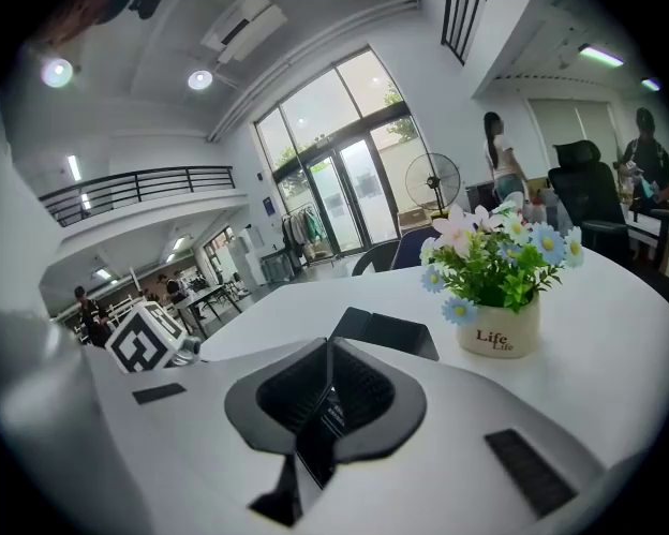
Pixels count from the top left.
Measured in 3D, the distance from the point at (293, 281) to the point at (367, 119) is 3.83 metres.
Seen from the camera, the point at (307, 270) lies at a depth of 4.05 metres.
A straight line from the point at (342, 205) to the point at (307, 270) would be 1.80 metres long.
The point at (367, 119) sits 2.54 metres from the camera.
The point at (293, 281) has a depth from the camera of 3.63 metres.
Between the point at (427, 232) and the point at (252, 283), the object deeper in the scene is the point at (252, 283).
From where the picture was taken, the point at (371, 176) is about 3.04 metres away.
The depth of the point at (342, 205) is 3.49 metres.
